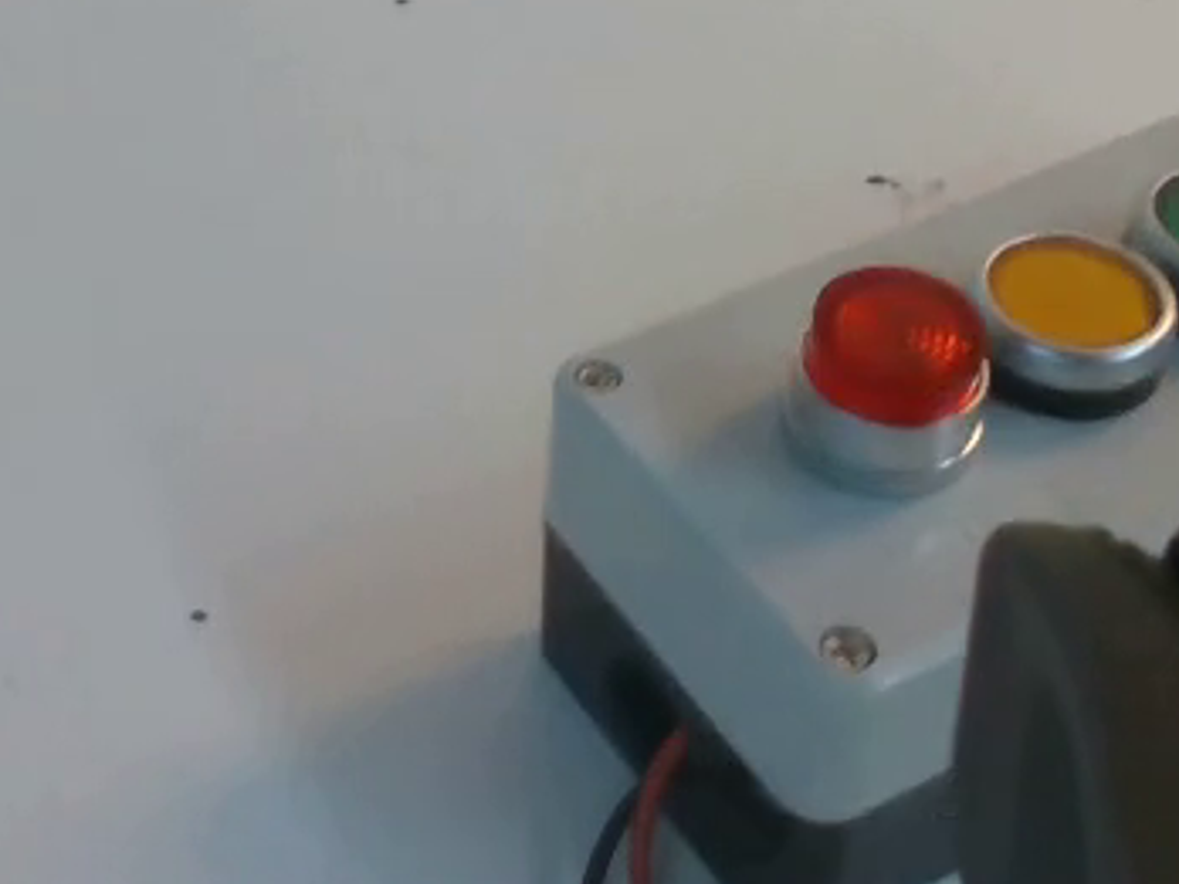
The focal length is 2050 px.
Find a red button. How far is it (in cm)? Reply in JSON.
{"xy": [892, 357], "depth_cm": 28.3}
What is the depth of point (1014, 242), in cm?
31.3
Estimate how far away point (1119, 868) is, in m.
0.079
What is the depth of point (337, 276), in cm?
42.9
